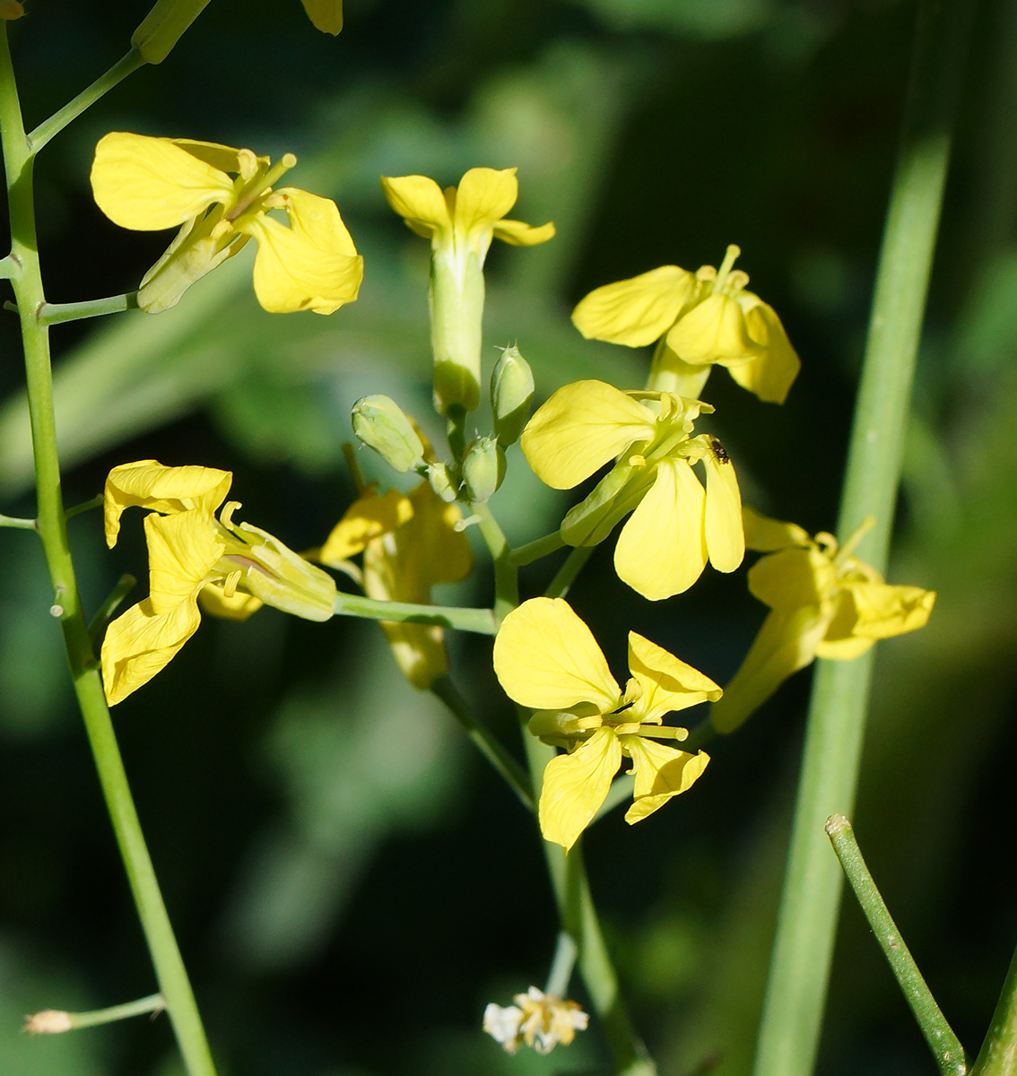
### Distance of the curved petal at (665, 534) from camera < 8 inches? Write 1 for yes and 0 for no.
1

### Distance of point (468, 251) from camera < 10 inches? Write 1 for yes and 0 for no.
1

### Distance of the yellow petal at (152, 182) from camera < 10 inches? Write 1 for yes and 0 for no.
1

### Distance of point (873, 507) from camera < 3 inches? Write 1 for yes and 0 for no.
0

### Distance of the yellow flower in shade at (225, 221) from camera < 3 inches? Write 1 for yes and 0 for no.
0

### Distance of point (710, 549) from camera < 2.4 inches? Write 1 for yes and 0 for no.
0

